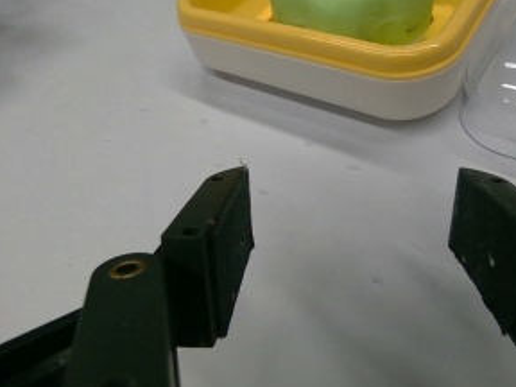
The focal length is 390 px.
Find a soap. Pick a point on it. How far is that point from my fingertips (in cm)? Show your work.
Where the fingertips would meet: at (349, 205), depth ≈ 11.2 cm
Soap: at (368, 4), depth ≈ 13.8 cm
Forward = object depth - fingertip depth = 13.8 - 11.2 = 2.6 cm
Right of the fingertips ≈ 0.9 cm
Down from the fingertips ≈ -7.0 cm
Distance = √(forward² + right² + down²) = √(2.6² + 0.9² + (-7.0)²) = 7.5 cm
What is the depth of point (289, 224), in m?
0.136
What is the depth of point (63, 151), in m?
0.182
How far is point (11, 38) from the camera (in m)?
0.265
